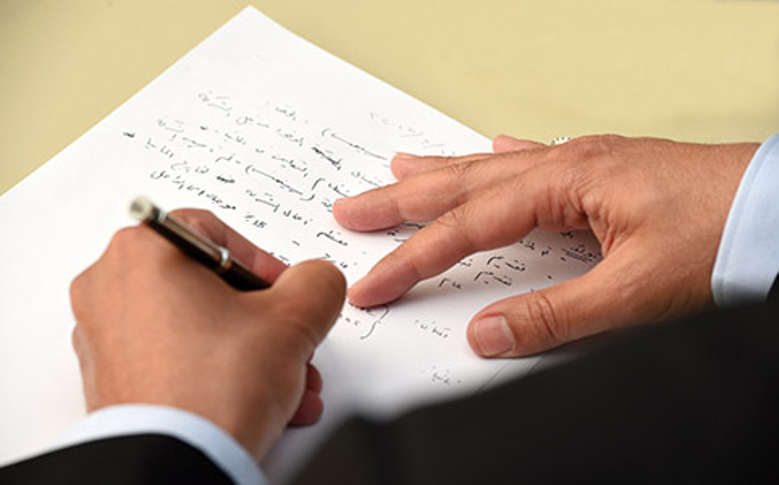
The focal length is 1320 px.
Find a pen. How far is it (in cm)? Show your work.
Position in the image: (196, 246)
Opposite edges: (133, 202), (264, 288)
Size in the image = √((264 - 133)² + (288 - 202)²) = 157 px
Actual size ≈ 7.5 cm
Distance from the camera = focal length × actual size / size in the image = 1320 × 7.5 / 157 = 63.1 cm
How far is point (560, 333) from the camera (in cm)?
71.7
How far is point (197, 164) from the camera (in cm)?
81.3
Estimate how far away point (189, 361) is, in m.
0.60
